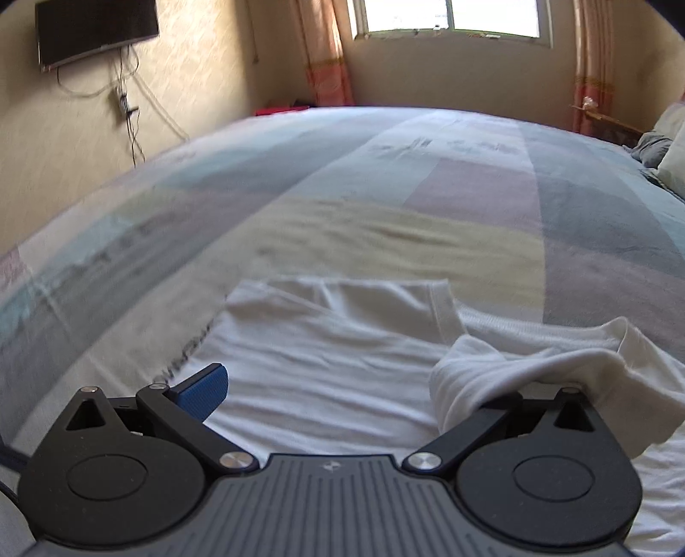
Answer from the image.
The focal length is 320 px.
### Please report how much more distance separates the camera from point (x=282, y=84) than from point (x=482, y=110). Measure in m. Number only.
0.51

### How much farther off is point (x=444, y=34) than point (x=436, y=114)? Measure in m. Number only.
0.59

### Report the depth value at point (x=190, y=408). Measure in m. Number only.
0.10

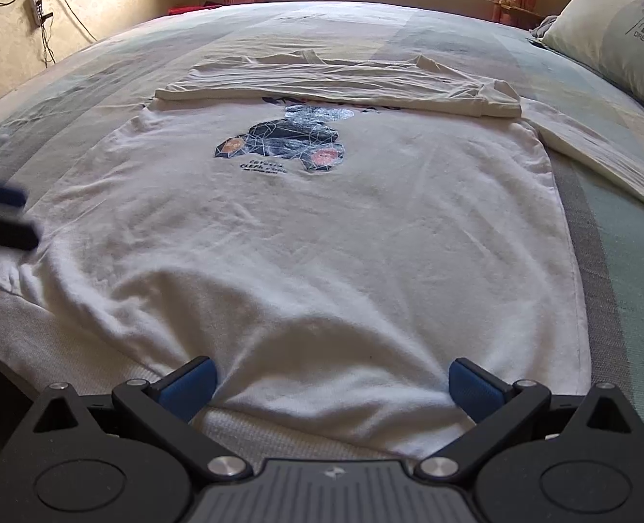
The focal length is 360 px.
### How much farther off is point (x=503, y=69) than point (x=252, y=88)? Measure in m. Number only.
0.12

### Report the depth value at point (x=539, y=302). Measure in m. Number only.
0.16

